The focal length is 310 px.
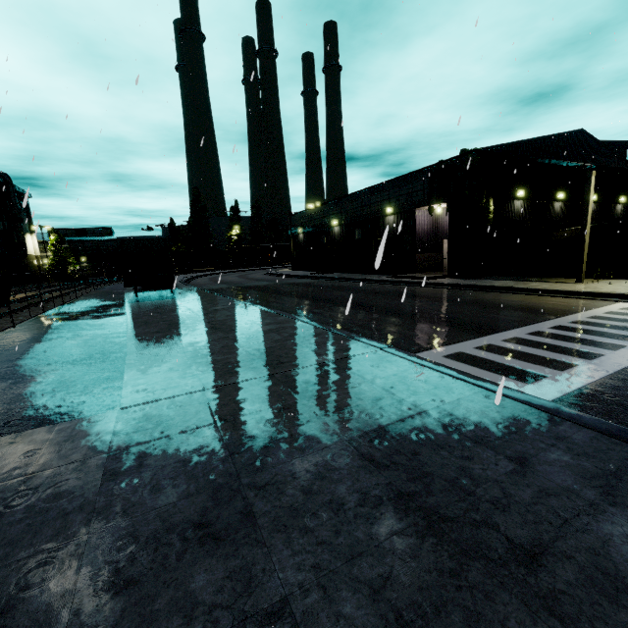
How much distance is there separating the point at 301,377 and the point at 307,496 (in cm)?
285

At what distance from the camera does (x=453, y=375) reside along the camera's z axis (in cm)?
530

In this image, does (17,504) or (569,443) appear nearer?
(17,504)

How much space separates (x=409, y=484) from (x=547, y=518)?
105 centimetres

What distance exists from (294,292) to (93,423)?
16.7 m

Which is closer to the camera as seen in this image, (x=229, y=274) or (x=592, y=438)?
(x=592, y=438)

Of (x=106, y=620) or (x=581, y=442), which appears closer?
(x=106, y=620)

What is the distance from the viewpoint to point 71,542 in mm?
2520

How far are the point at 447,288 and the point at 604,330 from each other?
10133 millimetres

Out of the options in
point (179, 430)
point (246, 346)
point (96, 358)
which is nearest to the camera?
point (179, 430)

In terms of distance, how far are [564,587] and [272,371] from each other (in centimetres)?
471

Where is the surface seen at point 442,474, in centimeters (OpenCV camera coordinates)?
(124, 155, 304)

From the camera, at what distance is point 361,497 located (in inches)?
111

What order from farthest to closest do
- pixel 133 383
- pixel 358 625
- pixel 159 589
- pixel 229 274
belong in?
pixel 229 274 → pixel 133 383 → pixel 159 589 → pixel 358 625

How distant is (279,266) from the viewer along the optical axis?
68938mm

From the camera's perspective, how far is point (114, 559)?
235 cm

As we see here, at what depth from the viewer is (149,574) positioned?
7.29 ft

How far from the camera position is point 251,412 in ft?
14.6

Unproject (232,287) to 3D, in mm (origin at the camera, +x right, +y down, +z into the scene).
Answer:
(-7290, -2401, 27938)

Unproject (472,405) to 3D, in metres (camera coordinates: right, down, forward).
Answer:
(2.17, 1.26, 4.31)

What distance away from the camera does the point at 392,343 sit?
324 inches

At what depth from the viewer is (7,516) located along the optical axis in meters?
2.82

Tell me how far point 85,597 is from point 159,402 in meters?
3.04
